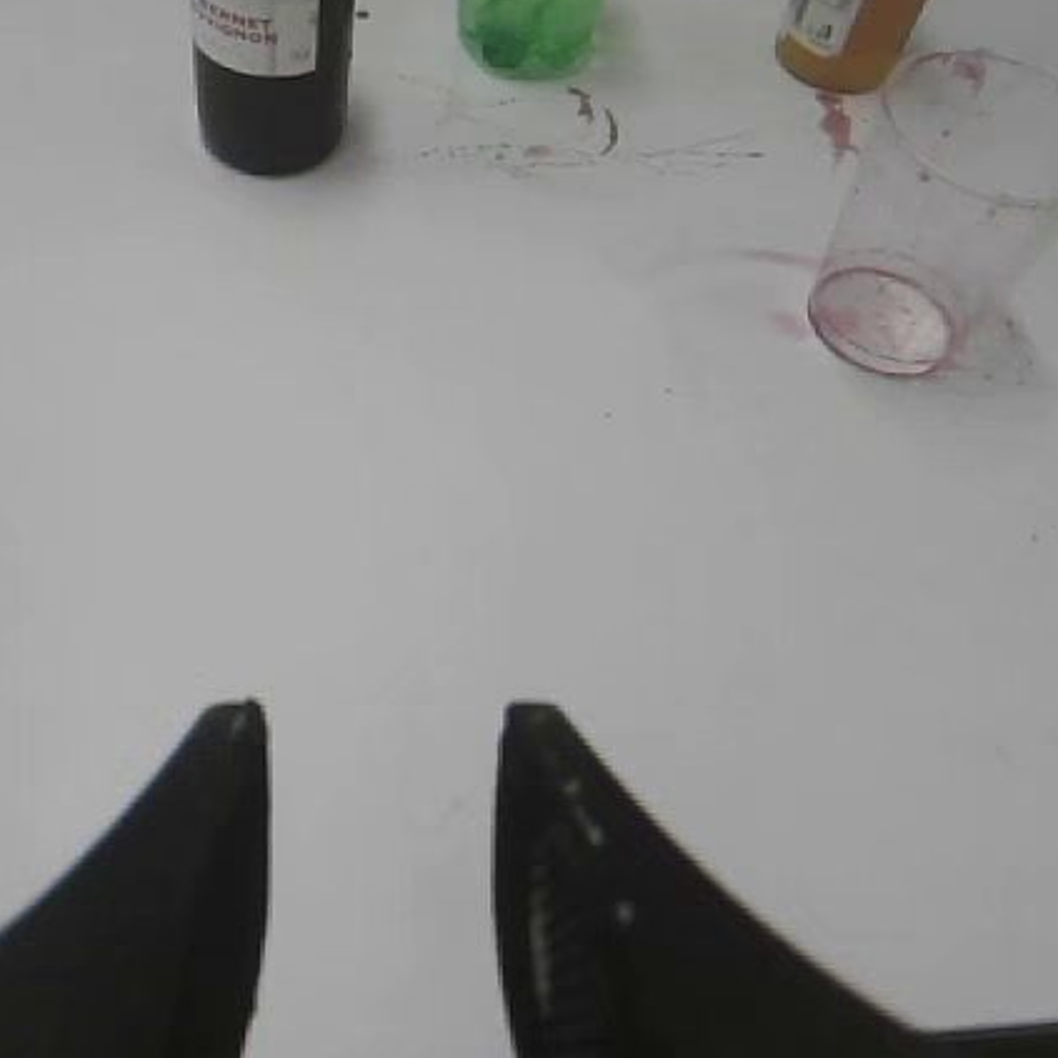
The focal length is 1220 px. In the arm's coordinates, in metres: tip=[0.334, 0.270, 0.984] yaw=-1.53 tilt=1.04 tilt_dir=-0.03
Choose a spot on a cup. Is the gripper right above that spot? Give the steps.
Cup: pixel (954, 211)
Going straight down, the gripper lands: below the image
Offset right in the image ~ 0.204 m
Offset up in the image ~ 0.271 m
Image right, in the arm's axes = (cos(yaw), sin(yaw)) = (cos(-1.53), sin(-1.53)) = (0.041, -0.999)
Image up, in the arm's axes = (-sin(yaw), cos(yaw)) = (0.999, 0.041)
Move = offset right * image right + offset up * image up = 0.204 * (0.041, -0.999) + 0.271 * (0.999, 0.041) = (0.279, -0.193) m
Target = tip + move = (0.334, 0.270) + (0.279, -0.193) = (0.613, 0.077) m
Length of the move = sqrt(0.279**2 + (-0.193)**2) = 0.339 m
Lined up (within 0.02 m)? 0.339 >= 0.02, so no
